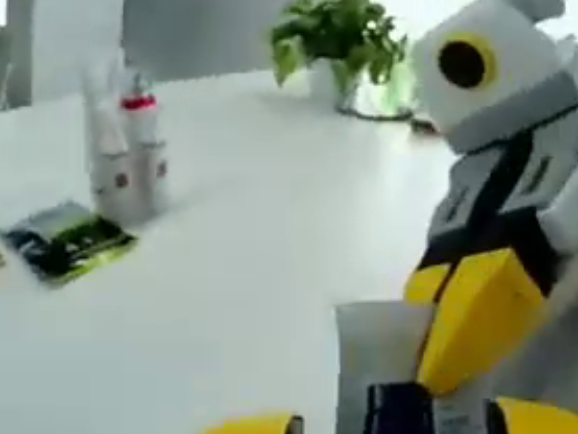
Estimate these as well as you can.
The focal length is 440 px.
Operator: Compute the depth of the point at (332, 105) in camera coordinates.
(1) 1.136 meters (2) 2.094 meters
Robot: 1
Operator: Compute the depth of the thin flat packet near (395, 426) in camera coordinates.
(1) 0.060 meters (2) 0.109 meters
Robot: 2
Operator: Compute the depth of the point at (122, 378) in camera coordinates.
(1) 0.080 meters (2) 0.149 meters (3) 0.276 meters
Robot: 3
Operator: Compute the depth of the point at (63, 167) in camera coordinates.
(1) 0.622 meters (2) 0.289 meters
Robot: 1
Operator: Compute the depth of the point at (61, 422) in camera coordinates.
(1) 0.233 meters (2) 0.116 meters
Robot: 1
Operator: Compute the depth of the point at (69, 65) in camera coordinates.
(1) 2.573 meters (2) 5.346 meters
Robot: 1
